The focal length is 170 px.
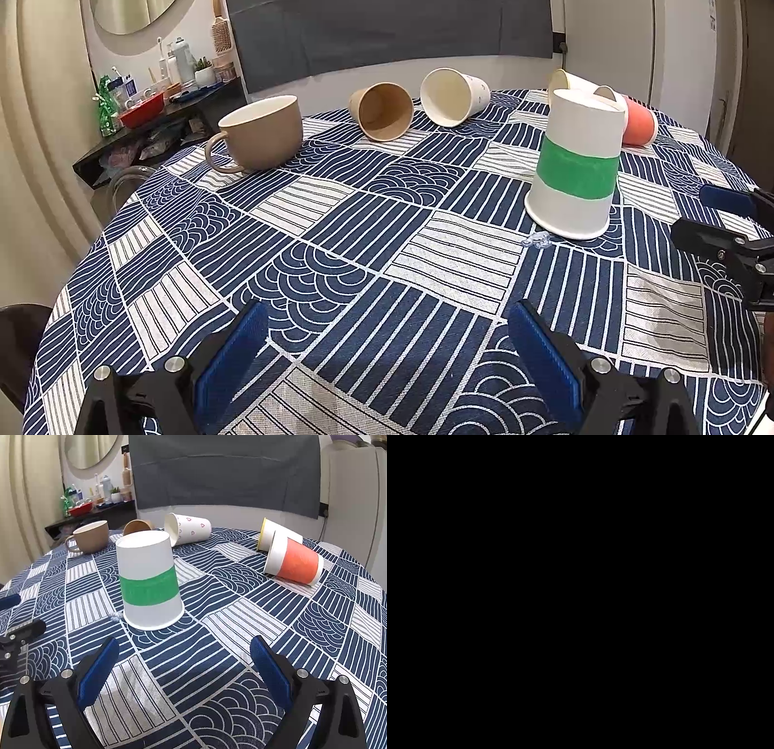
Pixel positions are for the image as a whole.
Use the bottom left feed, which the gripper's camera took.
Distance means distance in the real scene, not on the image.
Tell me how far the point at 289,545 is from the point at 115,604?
26.1 cm

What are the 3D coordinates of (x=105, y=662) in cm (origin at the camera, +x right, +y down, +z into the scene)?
(-5.2, 4.3, 8.6)

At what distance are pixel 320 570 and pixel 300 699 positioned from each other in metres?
0.225

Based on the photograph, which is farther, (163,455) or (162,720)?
(163,455)

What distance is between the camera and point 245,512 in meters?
0.872

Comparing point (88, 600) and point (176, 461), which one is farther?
point (176, 461)

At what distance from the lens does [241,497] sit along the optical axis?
0.826m

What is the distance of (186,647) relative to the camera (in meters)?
0.161

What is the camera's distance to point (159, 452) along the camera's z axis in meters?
0.747

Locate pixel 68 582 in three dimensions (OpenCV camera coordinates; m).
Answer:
(-0.246, -0.019, 0.271)

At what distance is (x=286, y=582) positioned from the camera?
0.248m

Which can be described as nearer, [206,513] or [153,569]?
[153,569]

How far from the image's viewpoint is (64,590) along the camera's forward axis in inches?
9.80

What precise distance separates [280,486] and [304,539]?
1.866 ft

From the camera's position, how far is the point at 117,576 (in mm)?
277

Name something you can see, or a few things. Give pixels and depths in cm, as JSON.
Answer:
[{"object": "paper cup", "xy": [150, 580], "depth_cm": 15.1}, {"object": "tablecloth", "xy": [238, 628], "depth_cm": 17.9}]

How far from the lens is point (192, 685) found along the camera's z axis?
0.420 ft

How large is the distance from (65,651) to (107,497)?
114.9cm
